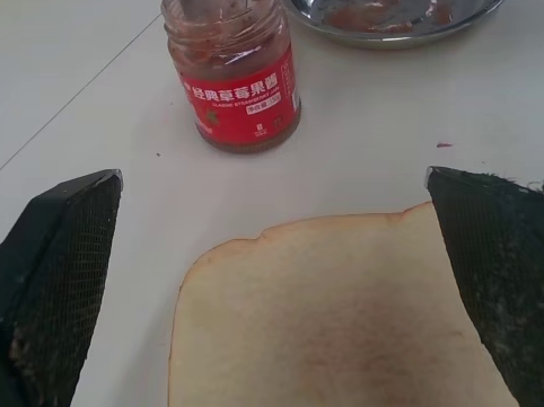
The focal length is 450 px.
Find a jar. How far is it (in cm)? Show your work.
Pixel: (234, 62)
Edge pixels: (180, 77), (290, 46)
Apparent size = √((290 - 180)² + (77 - 46)²) = 114 px
True size ≈ 5.1 cm
Distance = focal length × true size / apparent size = 450 × 5.1 / 114 = 20.1 cm
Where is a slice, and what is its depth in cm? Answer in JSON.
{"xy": [324, 315], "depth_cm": 15.5}
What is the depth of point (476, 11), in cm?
24.0
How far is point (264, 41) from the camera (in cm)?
18.7
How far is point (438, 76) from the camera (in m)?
0.241
